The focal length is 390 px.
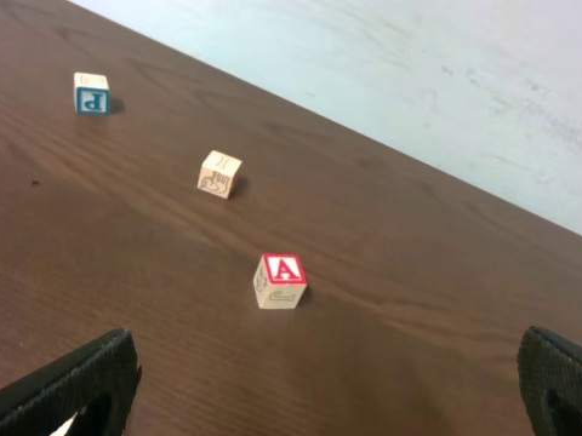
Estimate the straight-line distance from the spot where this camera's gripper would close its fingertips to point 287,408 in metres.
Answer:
0.18

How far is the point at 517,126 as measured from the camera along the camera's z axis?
1.811 feet

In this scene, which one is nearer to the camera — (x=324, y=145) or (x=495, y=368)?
(x=495, y=368)

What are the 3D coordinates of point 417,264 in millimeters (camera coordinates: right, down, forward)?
(132, 48, 400)

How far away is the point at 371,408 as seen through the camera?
0.26m

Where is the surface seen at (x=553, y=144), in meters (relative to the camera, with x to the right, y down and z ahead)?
(0.389, -0.109, 0.551)

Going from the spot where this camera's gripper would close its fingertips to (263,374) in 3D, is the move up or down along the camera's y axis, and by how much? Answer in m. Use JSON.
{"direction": "down", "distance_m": 0.069}

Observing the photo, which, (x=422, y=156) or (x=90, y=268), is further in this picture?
(x=422, y=156)

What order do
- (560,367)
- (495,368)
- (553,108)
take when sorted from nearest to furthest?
(560,367), (495,368), (553,108)

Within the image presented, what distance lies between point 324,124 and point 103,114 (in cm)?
29.5

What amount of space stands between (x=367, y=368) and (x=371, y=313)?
54mm

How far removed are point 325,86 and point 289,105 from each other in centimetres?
6.3

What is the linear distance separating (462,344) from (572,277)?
26.1cm

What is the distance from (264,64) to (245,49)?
3.6 centimetres

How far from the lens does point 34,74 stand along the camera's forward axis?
0.44 m

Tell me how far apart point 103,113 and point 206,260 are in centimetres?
22.1

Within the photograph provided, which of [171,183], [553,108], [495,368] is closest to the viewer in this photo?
[495,368]

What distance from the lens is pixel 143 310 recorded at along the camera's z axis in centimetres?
27.0

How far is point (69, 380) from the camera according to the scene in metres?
0.08

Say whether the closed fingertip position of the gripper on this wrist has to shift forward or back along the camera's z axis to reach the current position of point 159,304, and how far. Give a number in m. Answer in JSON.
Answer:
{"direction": "forward", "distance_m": 0.183}

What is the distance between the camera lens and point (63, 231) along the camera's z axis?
29.9 cm

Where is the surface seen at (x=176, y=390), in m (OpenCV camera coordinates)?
(-0.067, 0.102, 0.237)

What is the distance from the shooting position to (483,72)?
1.738 feet

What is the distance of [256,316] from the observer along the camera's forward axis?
11.55 inches

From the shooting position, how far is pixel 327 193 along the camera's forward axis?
44.8 cm

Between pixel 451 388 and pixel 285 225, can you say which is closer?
pixel 451 388

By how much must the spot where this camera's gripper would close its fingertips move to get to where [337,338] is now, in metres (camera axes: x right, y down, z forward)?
(0.029, 0.058, 0.206)
